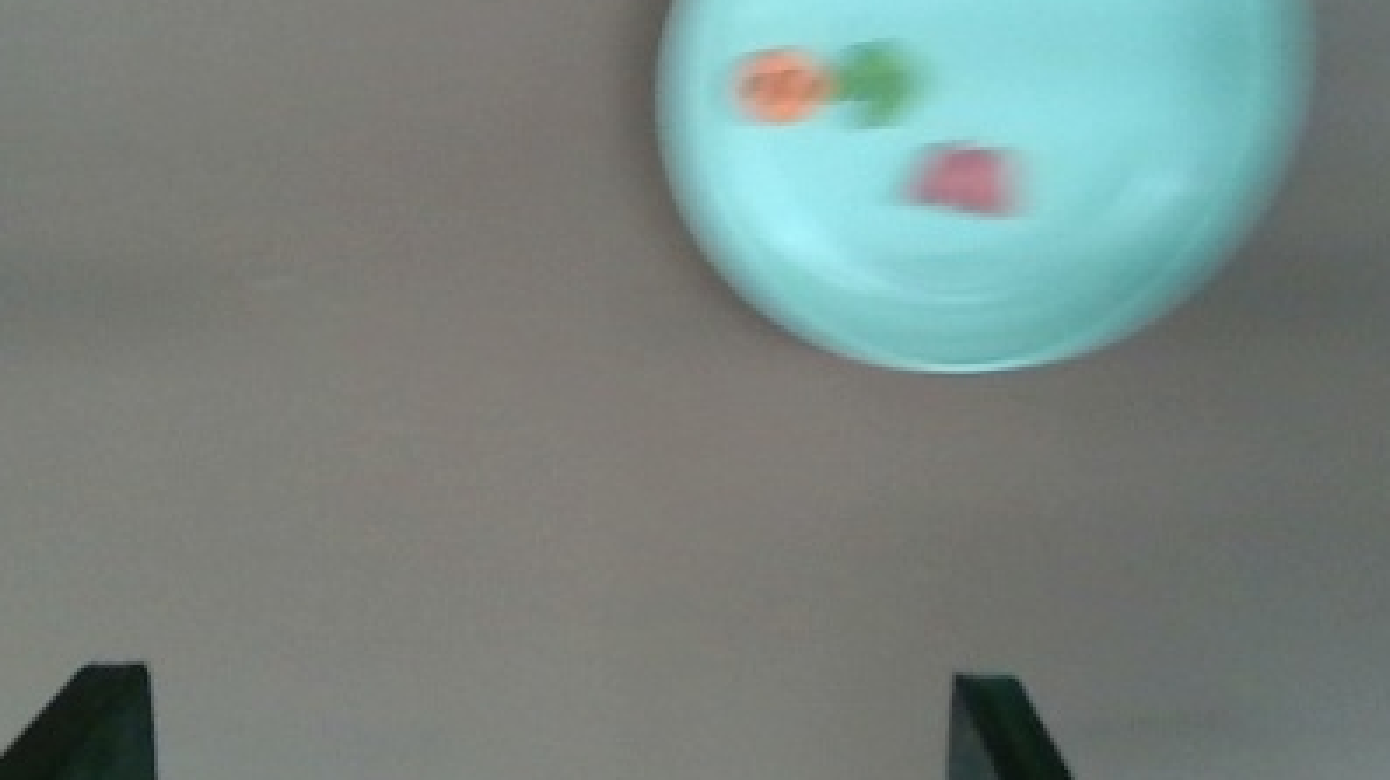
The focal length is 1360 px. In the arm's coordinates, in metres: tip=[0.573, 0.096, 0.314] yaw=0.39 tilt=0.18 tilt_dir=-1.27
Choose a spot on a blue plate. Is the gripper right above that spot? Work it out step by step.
Blue plate: pixel (989, 40)
Where the gripper would land: (626, 112)
Gap right in the image ≈ 0.122 m
Gap up in the image ≈ 0.024 m
Image right, in the arm's axes = (cos(yaw), sin(yaw)) = (cos(0.39), sin(0.39)) = (0.925, 0.380)
Image up, in the arm's axes = (-sin(yaw), cos(yaw)) = (-0.380, 0.925)
Move = gap right × image right + gap up × image up = 0.122 × (0.925, 0.380) + 0.024 × (-0.380, 0.925) = (0.104, 0.069) m
Target = tip + move = (0.573, 0.096) + (0.104, 0.069) = (0.677, 0.165) m
Length of the move = √(0.104² + 0.069²) = 0.125 m
Lined up (within 0.02 m)? 0.125 ≥ 0.02, so no
